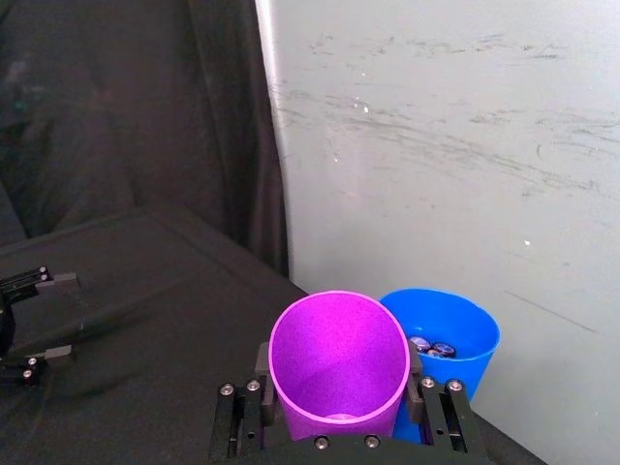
What's the distance from my viewpoint to the spot at column 558, row 199? I need it in cm. -> It's roughly 47 cm from the lens.
Distance of the spot at column 505, row 239 from the lens? I need it in cm. -> Close to 54 cm.
Check which of the spot at column 49, row 326 and the spot at column 278, row 191 is farther from the camera. -> It would be the spot at column 278, row 191.
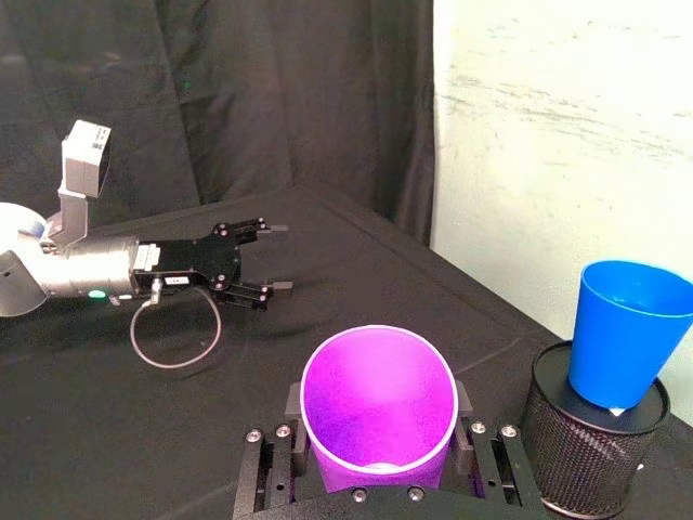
What's the distance from my viewpoint to the spot at column 584, row 120? I need it in cm. -> It's roughly 66 cm from the lens.
Distance of the spot at column 329, row 108 from the lens? I need it in cm. -> Close to 85 cm.
Check which of the spot at column 577, row 47 and the spot at column 59, row 485 is farther from the camera. -> It would be the spot at column 577, row 47.
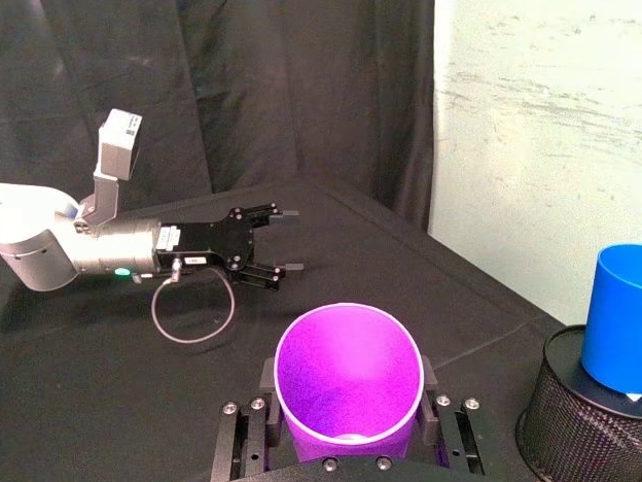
What's the distance from my viewpoint to the spot at column 425, row 199? I need it in cm. -> It's roughly 103 cm from the lens.
Distance of the spot at column 568, row 406 from the lens? I need it in cm. -> Close to 27 cm.
Check which of the spot at column 80, row 98 and the spot at column 69, row 442 is farther from the camera. -> It would be the spot at column 80, row 98.
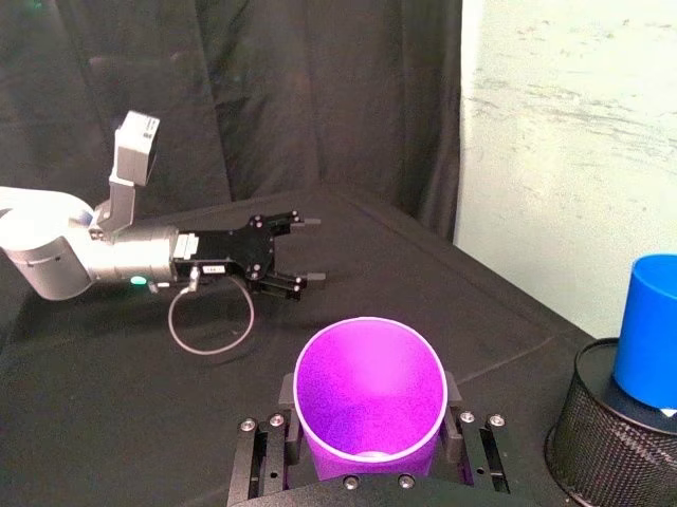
What's the distance from my viewpoint to the spot at column 267, row 47? I need it in cm. -> It's roughly 75 cm from the lens.
Distance of the spot at column 315, row 18 from the lens? I need it in cm. -> Close to 76 cm.
Check which of the spot at column 130, row 93 and the spot at column 34, row 206 is farther from the camera. -> It would be the spot at column 130, row 93.
